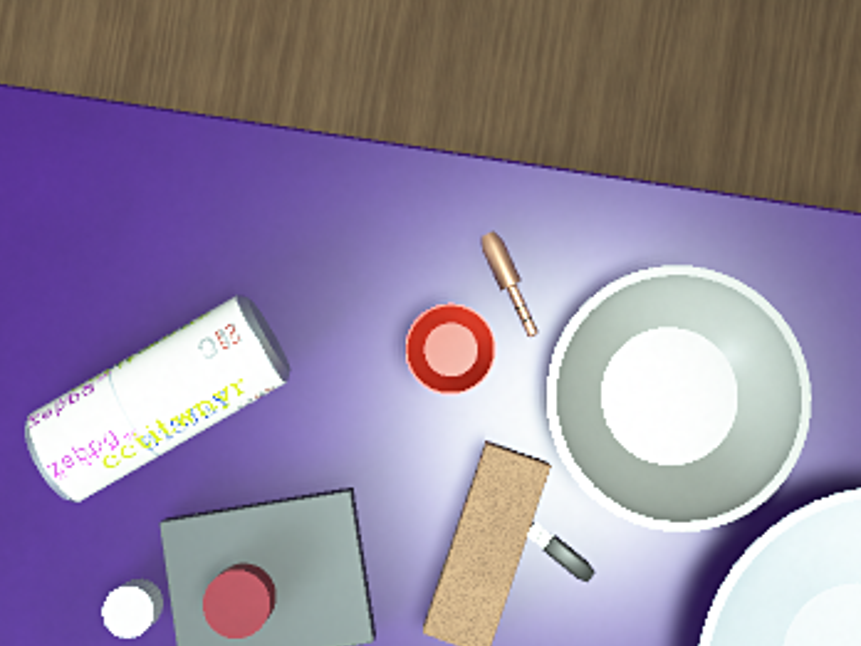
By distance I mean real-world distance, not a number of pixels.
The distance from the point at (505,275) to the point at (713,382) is 12.7 centimetres.
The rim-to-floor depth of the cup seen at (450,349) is 3.2 centimetres.
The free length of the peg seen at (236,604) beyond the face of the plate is 2.5 centimetres.
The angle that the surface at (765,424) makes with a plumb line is 44°.
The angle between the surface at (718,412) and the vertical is 90°.
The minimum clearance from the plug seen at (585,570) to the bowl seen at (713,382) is 3.7 centimetres.
